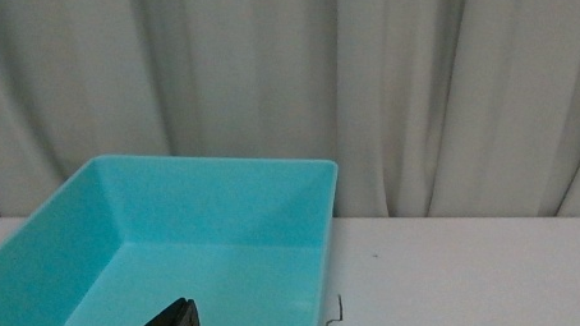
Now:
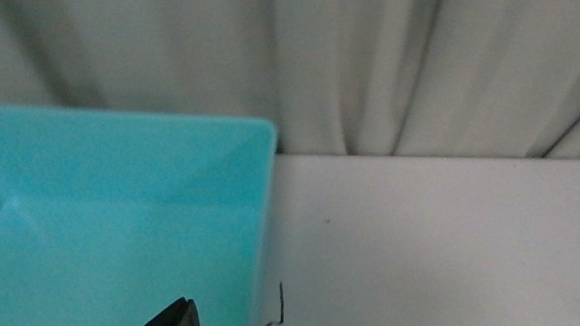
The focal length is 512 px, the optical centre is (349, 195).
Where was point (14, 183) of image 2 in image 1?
[132, 226]
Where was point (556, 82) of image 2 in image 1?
[546, 135]
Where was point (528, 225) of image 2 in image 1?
[546, 260]
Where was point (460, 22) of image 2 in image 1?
[465, 86]
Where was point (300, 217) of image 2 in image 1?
[353, 256]
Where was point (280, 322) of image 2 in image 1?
[340, 320]
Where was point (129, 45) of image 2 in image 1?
[234, 114]
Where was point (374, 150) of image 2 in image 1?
[411, 211]
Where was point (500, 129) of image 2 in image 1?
[510, 185]
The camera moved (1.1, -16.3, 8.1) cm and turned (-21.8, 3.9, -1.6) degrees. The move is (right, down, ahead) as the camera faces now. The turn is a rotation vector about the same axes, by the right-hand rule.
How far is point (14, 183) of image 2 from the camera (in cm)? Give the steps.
Match in image 1: (132, 226)
Lens distortion: small
Corrected for the turn = (132, 226) rotated by (21.8, -3.9, 1.6) degrees = (78, 16)
Parallax in y = 16 - 183 = -167 px
Pixels from centre = 16 - 195 = -179 px
Depth = (focal length * move down - pixels from centre * move ahead) / parallax = (512 * (-16.3) - (-179) * 8.1) / (-167) = (-8345.6 - (-1449.9)) / (-167) = -6895.7 / (-167) = 41.3 cm
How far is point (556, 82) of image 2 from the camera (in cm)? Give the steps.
Match in image 1: (546, 135)
Lens distortion: small
Corrected for the turn = (546, 135) rotated by (21.8, -3.9, 1.6) degrees = (533, -72)
Parallax in y = -72 - 82 = -154 px
Pixels from centre = -72 - 195 = -267 px
Depth = (focal length * move down - pixels from centre * move ahead) / parallax = (512 * (-16.3) - (-267) * 8.1) / (-154) = (-8345.6 - (-2162.7)) / (-154) = -6182.9 / (-154) = 40.1 cm
